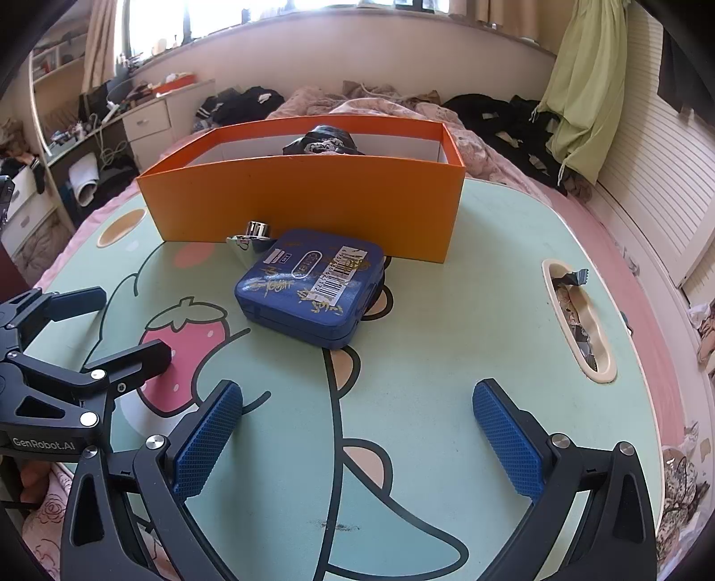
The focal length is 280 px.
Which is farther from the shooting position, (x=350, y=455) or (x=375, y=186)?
(x=375, y=186)

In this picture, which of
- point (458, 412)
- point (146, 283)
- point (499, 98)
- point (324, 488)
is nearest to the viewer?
point (324, 488)

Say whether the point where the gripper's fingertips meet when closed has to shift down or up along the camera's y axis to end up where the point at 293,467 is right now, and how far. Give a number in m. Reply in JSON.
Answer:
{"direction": "down", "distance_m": 0.029}

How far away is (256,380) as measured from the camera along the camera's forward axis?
0.12m

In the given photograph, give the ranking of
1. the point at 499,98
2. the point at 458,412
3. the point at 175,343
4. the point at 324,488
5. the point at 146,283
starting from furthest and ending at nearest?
the point at 499,98 > the point at 146,283 > the point at 175,343 > the point at 458,412 > the point at 324,488

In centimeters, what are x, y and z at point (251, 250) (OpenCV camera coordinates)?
(-6.8, -3.4, 16.4)

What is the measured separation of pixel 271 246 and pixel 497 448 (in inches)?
6.35

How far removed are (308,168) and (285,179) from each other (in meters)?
0.02

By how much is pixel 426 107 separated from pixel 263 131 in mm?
985

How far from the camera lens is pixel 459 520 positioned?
0.08 m

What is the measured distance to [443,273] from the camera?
168 mm

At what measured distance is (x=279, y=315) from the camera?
0.13 meters

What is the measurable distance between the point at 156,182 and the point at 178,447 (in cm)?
19.3

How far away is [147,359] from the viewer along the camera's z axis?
0.346 feet

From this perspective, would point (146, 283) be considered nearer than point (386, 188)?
No

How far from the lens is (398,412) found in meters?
0.11

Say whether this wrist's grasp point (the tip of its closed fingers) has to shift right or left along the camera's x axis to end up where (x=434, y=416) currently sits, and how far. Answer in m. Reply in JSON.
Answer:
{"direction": "right", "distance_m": 0.032}

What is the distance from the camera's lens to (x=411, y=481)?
90 mm

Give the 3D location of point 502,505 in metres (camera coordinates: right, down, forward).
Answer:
(0.059, 0.083, 0.078)

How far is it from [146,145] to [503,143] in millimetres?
1740

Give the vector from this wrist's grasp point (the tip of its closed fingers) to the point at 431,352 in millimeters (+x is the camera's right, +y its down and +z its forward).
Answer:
(35, -13, 1)

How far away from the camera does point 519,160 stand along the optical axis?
2.803 ft

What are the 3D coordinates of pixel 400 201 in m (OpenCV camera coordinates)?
(0.024, -0.056, 0.143)

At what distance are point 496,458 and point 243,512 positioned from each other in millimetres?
107

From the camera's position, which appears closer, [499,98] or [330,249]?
[330,249]

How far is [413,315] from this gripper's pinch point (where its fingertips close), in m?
0.04

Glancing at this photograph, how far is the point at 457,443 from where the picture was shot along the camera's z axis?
0.10 m
